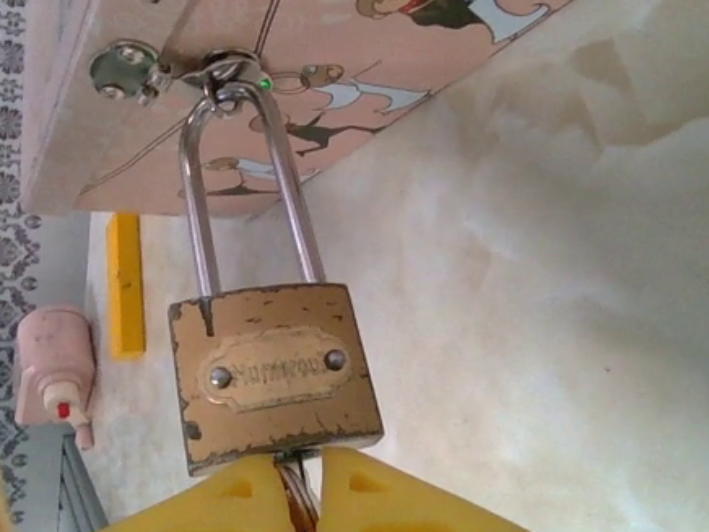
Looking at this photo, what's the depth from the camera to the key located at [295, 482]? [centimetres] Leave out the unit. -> 8.2
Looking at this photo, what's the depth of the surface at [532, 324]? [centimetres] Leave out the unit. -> 13.5
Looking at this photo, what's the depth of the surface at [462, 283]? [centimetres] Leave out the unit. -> 15.2
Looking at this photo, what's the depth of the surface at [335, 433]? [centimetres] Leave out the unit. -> 9.3
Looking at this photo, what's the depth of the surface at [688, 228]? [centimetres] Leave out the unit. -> 10.9
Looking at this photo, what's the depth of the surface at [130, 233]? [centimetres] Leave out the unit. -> 39.6
